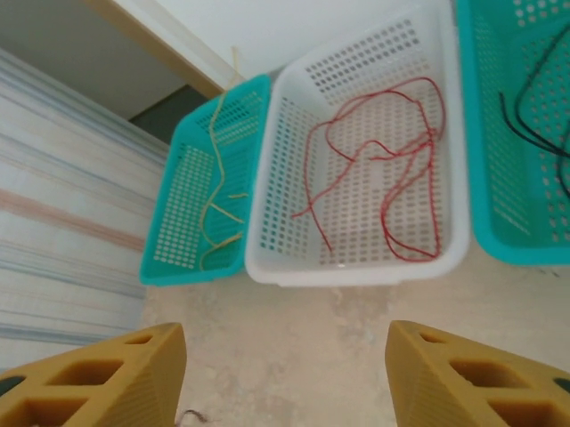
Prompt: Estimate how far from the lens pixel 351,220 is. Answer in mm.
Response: 490 mm

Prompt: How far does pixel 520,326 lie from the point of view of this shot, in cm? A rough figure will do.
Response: 33 cm

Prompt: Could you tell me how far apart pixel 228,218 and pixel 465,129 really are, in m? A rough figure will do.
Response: 0.45 m

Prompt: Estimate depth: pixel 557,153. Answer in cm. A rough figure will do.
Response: 36 cm

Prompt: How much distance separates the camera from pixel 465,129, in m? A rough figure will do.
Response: 0.33 m

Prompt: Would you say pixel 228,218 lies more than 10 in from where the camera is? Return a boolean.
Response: true

